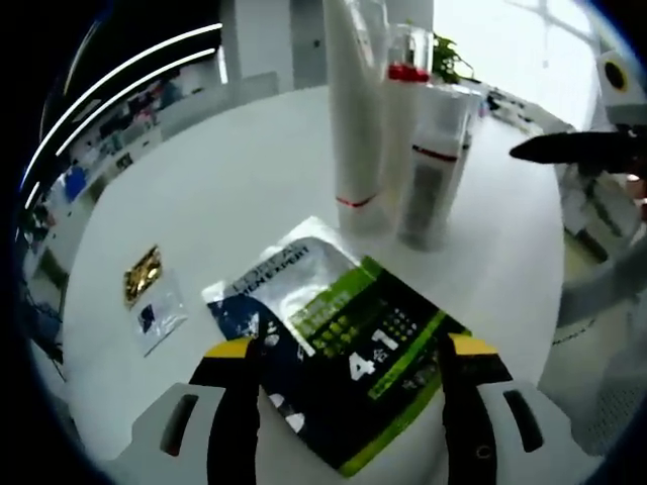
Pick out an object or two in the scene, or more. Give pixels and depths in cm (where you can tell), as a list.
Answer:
- red collar (405, 70): 10.7 cm
- small gold sachet (141, 275)
- round white table (222, 171): 27.5 cm
- white tube (350, 111): 10.0 cm

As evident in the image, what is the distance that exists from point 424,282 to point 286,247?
10.9 centimetres

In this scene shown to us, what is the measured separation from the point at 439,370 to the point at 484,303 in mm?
63

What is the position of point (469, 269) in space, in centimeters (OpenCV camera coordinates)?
(10.1, 1.7, 15.1)

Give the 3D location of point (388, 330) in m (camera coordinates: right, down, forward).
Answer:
(0.027, 0.050, 0.121)

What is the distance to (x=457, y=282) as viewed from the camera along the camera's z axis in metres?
0.14

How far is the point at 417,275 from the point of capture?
0.15 metres

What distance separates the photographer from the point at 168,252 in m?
0.17

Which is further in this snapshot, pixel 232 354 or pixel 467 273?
pixel 467 273

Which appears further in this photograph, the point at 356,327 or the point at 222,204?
the point at 222,204

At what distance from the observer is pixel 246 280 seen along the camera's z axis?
14.8 centimetres

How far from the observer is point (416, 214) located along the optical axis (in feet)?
0.46

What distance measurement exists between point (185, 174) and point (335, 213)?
31.3 cm

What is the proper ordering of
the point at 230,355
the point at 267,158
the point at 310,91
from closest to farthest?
the point at 230,355 → the point at 267,158 → the point at 310,91

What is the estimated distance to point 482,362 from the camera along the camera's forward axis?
0.07 meters

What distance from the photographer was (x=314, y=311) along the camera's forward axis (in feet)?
0.43

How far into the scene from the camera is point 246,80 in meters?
0.77

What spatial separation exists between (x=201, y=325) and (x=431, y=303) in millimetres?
164
